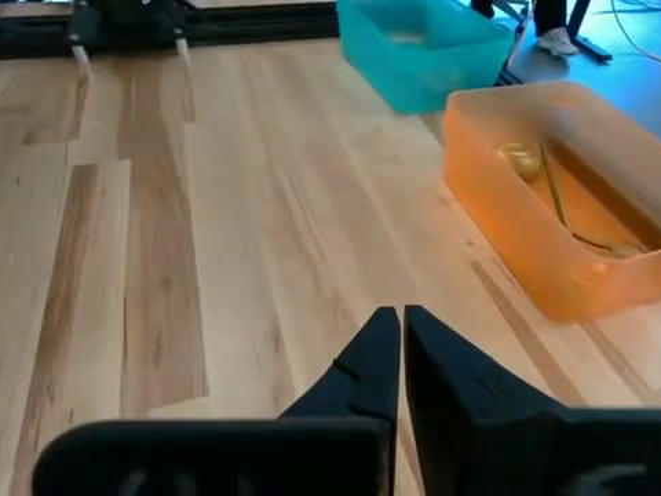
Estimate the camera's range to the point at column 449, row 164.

About 0.351 m.

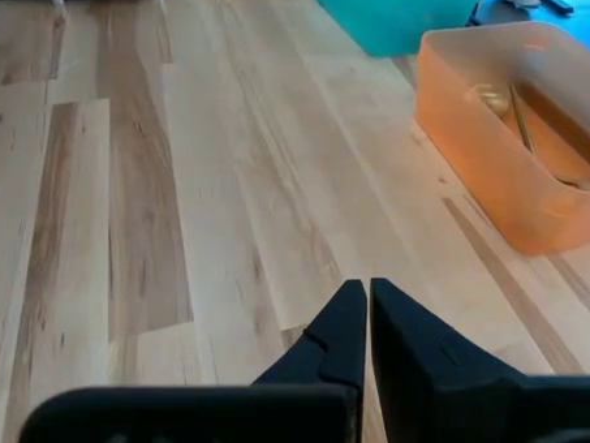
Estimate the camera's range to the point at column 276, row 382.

About 0.058 m.

